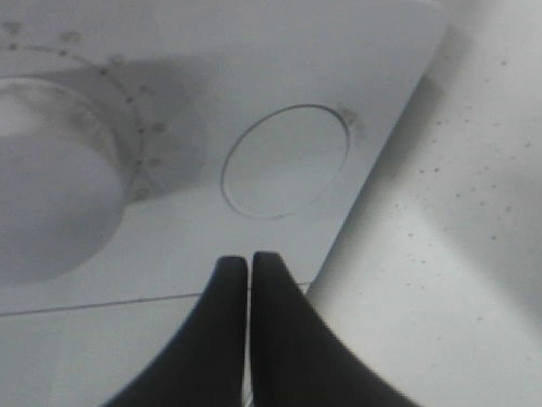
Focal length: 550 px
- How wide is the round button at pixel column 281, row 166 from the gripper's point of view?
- 0.032 m
